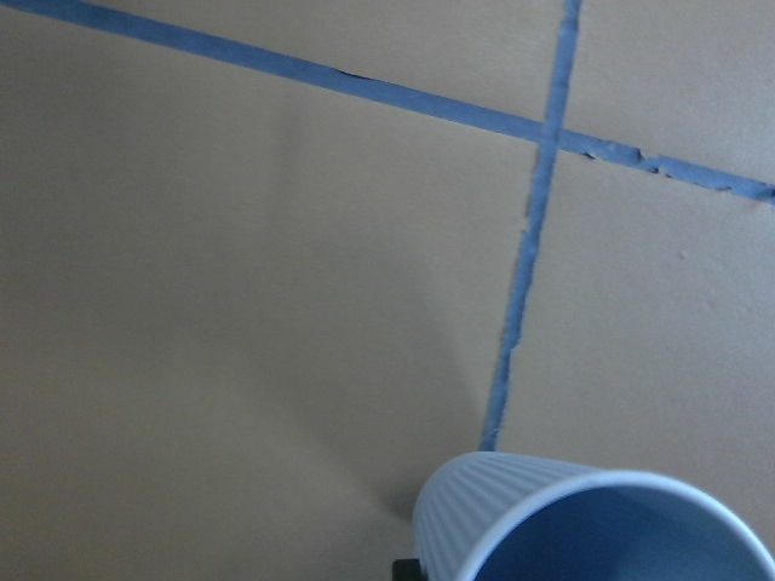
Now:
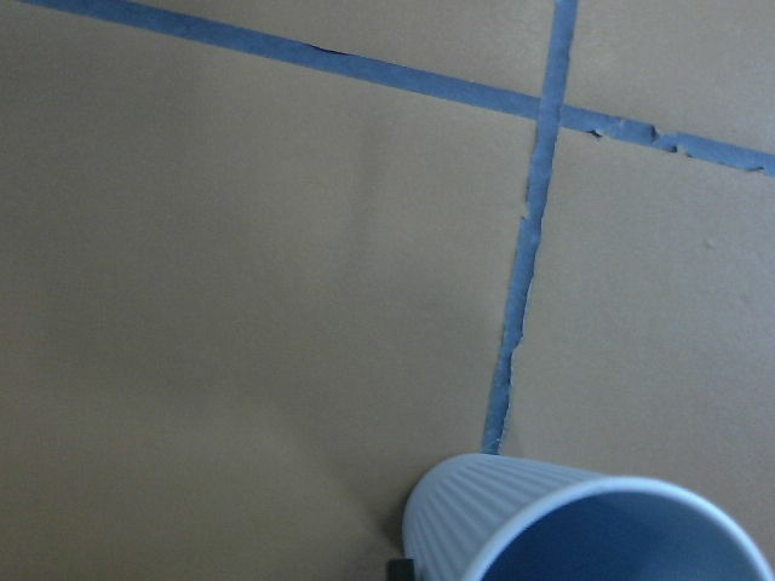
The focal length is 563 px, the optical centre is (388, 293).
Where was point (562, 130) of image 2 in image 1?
[560, 152]
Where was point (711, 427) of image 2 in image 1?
[678, 415]
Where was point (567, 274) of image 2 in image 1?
[560, 281]
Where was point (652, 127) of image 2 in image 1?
[638, 150]
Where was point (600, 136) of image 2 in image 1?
[593, 158]
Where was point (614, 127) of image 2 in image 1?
[605, 150]
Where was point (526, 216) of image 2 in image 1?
[526, 229]
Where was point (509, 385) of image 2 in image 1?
[508, 380]
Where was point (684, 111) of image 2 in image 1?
[666, 137]
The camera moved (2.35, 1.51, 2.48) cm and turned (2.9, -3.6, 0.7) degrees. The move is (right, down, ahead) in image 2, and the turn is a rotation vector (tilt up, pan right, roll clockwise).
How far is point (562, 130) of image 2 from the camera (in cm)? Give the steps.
In image 1: (560, 152)
Lens distortion: small
Corrected for the turn = (560, 152) rotated by (-2.9, 3.6, -0.7) degrees = (596, 177)
Shift in y = 177 - 130 = 47 px
Pixels from centre = 177 - 293 = -116 px
Depth = (focal length * move down - pixels from centre * move ahead) / shift = (563 * 1.51 - (-116) * 2.48) / 47 = (850.13 - (-287.68)) / 47 = 1137.81 / 47 = 24.2 cm
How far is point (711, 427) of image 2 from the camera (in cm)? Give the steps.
In image 1: (678, 415)
Lens distortion: small
Corrected for the turn = (678, 415) rotated by (-2.9, 3.6, -0.7) degrees = (730, 446)
Shift in x = 730 - 711 = 19 px
Pixels from centre = 730 - 388 = 342 px
Depth = (focal length * move right - pixels from centre * move ahead) / shift = (563 * 2.35 - 342 * 2.48) / 19 = (1323.05 - 848.16) / 19 = 474.89 / 19 = 25.0 cm
